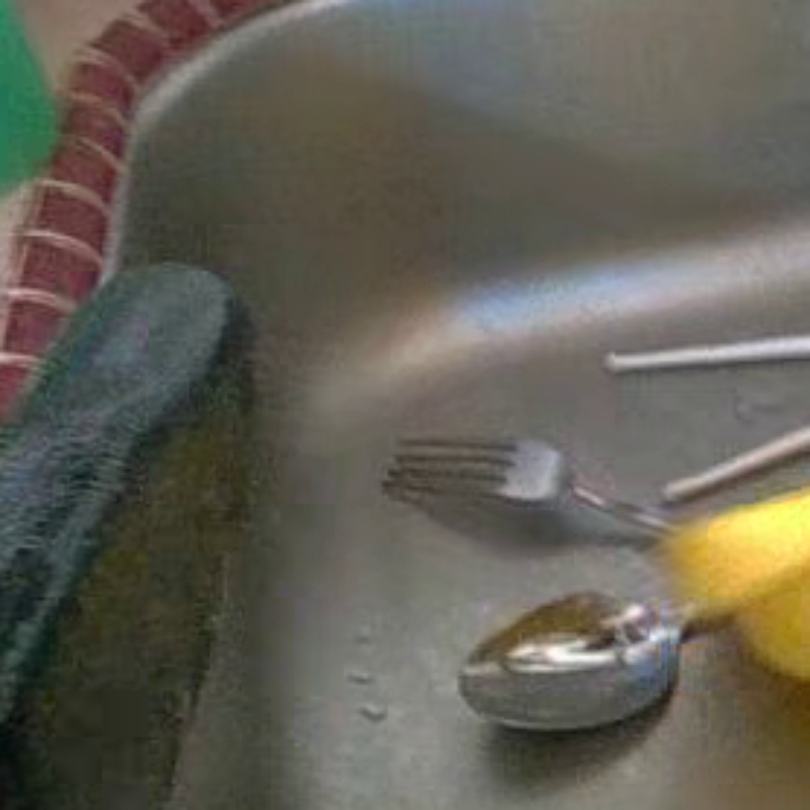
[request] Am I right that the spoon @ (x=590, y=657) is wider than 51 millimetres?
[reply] No.
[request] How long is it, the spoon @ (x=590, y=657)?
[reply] Roughly 58 millimetres.
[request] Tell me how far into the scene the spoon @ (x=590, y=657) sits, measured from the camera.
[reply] Roughly 316 millimetres.
